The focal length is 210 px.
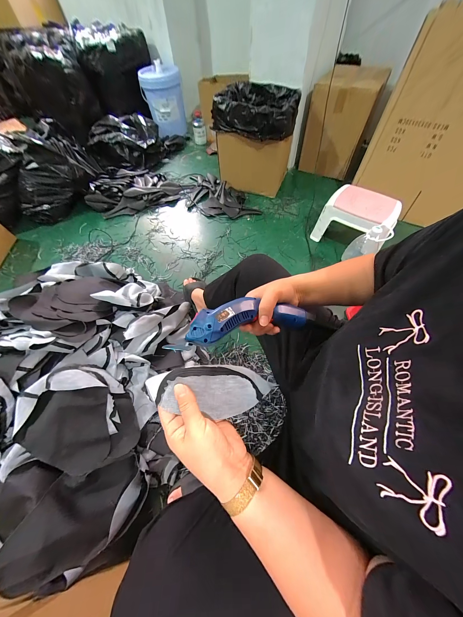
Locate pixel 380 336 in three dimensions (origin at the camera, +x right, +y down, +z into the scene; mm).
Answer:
(170, 32, 243)

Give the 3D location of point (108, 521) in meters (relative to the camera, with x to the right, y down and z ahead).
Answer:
(-0.303, 0.523, 0.521)

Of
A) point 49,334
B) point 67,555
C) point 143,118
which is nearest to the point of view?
point 67,555

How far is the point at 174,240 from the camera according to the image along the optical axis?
115.3 cm

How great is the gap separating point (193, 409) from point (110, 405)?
0.49m

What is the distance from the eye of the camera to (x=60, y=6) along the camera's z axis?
1312 mm

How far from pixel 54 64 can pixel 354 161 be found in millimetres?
1862

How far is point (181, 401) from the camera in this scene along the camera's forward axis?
0.26 m

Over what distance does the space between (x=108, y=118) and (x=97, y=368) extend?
1.59 metres

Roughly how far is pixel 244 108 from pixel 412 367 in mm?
1240

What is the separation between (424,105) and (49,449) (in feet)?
6.01

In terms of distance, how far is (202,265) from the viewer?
3.483 ft

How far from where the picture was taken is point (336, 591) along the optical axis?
19.3 centimetres

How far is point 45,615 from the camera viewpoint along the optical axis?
13.91 inches

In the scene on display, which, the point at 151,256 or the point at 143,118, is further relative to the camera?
the point at 143,118

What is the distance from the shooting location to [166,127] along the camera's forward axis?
1.62 m

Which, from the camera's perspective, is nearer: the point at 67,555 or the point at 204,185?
the point at 67,555

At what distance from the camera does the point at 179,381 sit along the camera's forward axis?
0.889 feet

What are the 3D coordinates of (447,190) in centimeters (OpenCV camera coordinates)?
(105.3, -57.7, 103.5)

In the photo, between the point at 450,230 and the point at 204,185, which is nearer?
the point at 450,230

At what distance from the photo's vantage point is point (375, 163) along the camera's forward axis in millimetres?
1067

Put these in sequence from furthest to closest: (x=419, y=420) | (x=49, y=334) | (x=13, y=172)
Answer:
(x=13, y=172) > (x=49, y=334) > (x=419, y=420)

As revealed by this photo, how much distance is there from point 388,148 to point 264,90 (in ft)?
2.31
